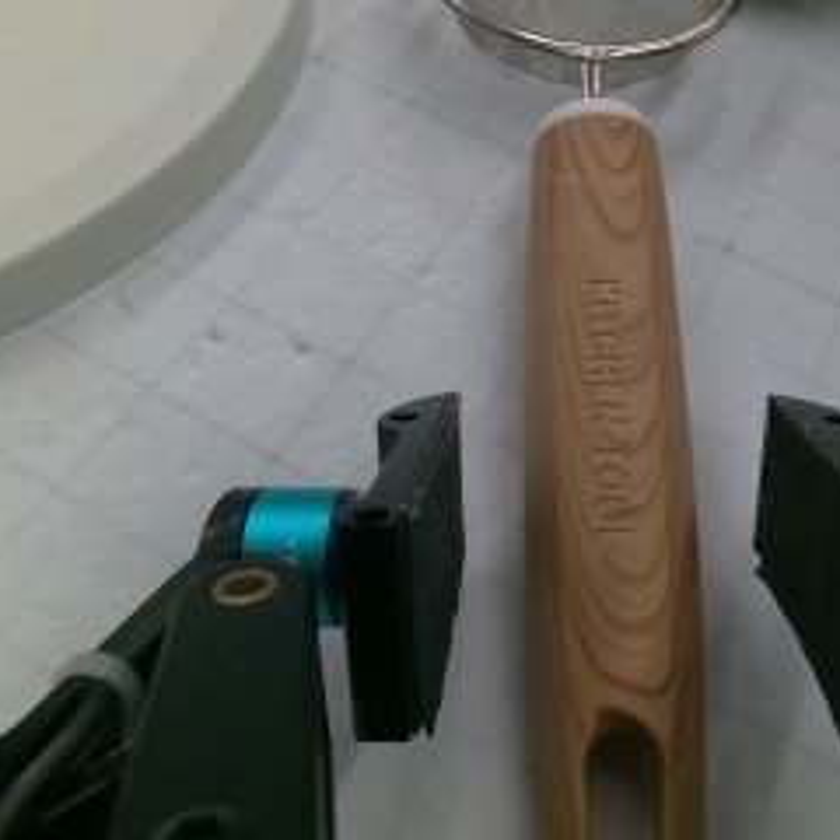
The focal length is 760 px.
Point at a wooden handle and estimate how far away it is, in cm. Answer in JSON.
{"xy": [607, 481], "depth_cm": 9.7}
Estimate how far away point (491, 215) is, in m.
0.143
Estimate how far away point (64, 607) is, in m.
0.101
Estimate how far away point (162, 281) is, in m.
0.128
